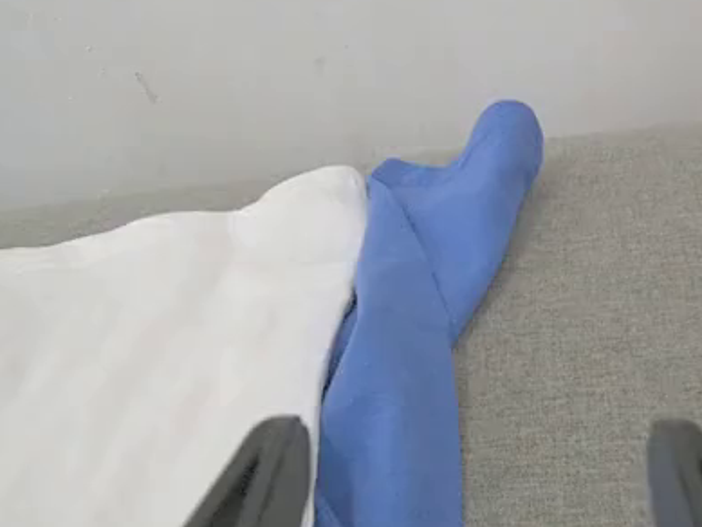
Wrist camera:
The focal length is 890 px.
The depth of the spot at (592, 116) is five hundred nineteen millimetres.
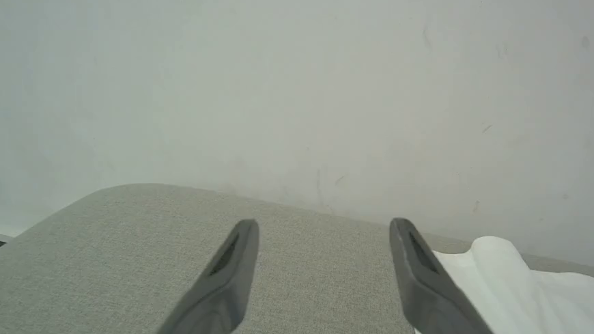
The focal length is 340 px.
The depth of the spot at (566, 138) is four hundred forty-six millimetres.
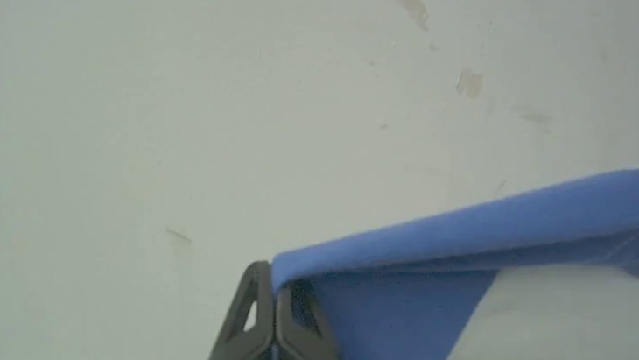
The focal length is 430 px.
The depth of the spot at (364, 96) is two hundred sixty-nine millimetres.
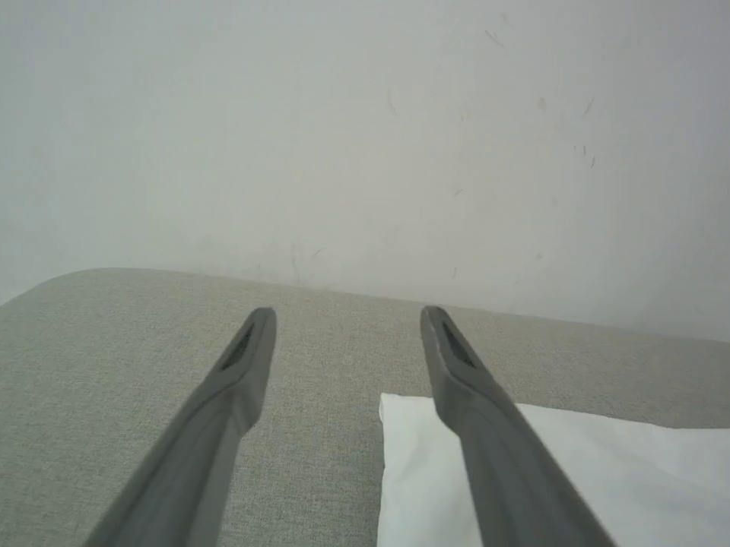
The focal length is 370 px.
The depth of the spot at (67, 292) is four hundred eight millimetres.
